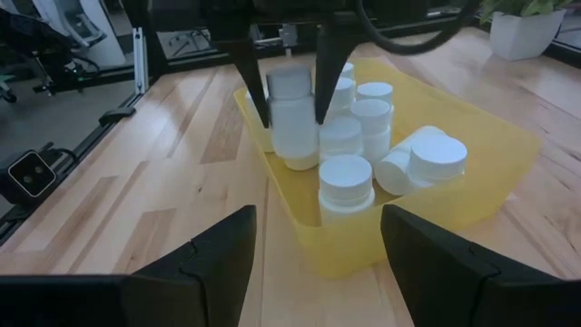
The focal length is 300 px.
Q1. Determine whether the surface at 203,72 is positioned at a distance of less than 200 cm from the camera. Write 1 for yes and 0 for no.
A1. 1

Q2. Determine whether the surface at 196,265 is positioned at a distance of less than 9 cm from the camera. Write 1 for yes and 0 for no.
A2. 1

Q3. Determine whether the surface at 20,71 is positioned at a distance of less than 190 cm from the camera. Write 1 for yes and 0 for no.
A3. 1

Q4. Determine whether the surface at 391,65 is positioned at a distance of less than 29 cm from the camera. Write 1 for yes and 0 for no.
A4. 0

